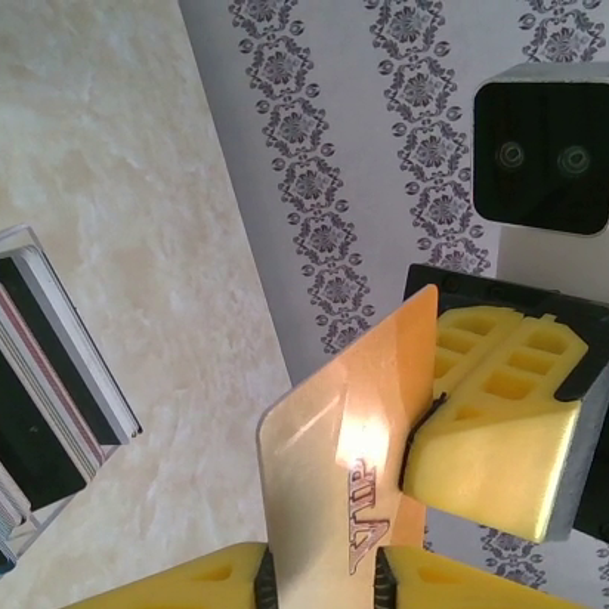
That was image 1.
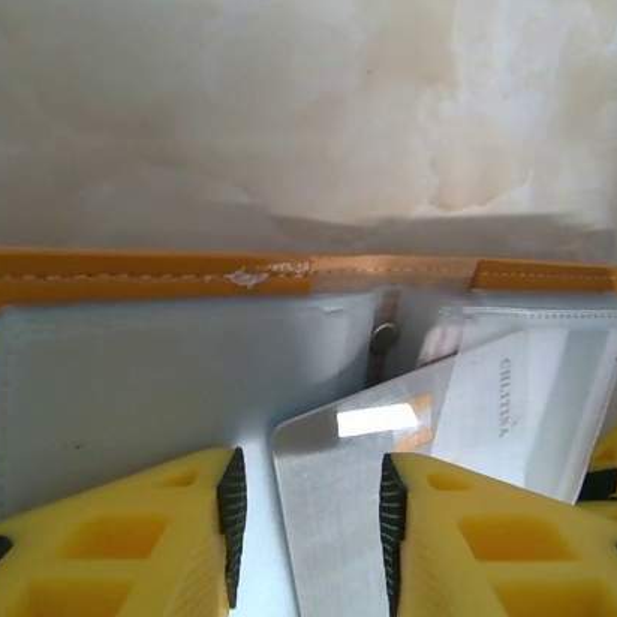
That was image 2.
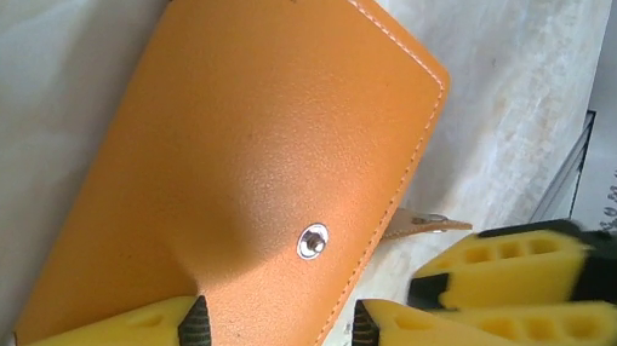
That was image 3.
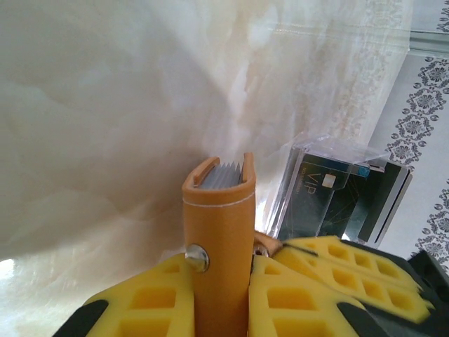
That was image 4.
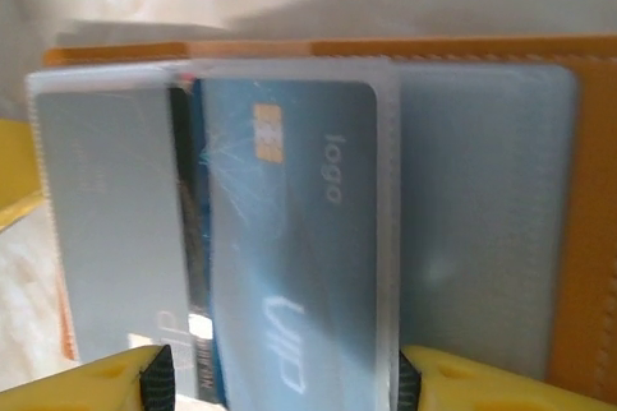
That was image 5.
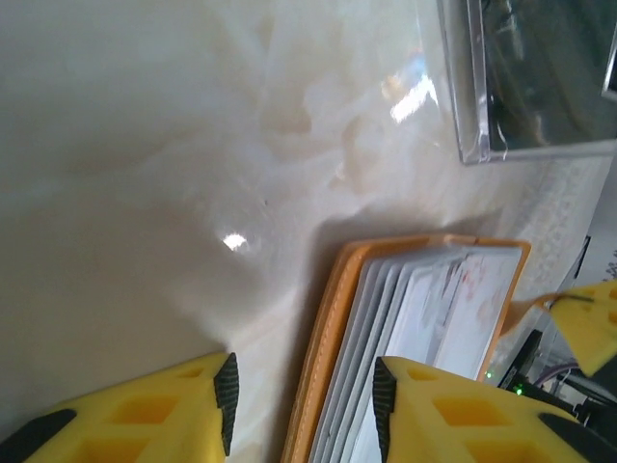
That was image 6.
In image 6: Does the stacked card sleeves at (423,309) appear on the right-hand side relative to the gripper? yes
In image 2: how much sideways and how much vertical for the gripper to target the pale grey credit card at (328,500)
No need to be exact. To face the pale grey credit card at (328,500) head-on, the hand should translate 0 cm right and 1 cm down.
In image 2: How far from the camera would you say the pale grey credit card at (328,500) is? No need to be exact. From the lens, the pale grey credit card at (328,500) is about 10 cm away.
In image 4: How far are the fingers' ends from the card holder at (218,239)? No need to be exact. Measured from the fingertips, the card holder at (218,239) is 4 cm away.
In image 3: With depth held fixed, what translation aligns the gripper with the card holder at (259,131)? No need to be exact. Pointing the fingers straight at the card holder at (259,131) calls for a shift of 0 cm left and 4 cm up.
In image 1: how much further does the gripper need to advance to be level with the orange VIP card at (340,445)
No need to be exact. For the fingertips to be even with the orange VIP card at (340,445), the arm must advance 1 cm.
